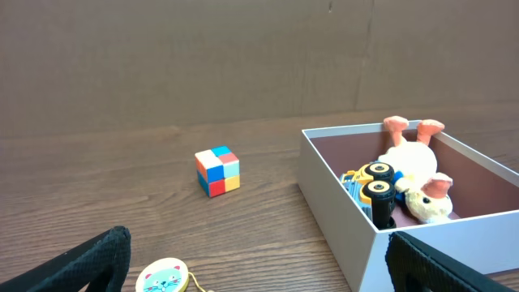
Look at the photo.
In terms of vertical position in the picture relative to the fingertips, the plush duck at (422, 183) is further up.
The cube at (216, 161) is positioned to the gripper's left.
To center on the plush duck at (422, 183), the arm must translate right.
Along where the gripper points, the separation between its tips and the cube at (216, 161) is 25 centimeters.
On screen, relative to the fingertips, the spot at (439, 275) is lower.
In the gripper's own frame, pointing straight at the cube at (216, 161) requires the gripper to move down.
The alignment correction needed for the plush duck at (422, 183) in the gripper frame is 21 centimeters to the right and 12 centimeters down.
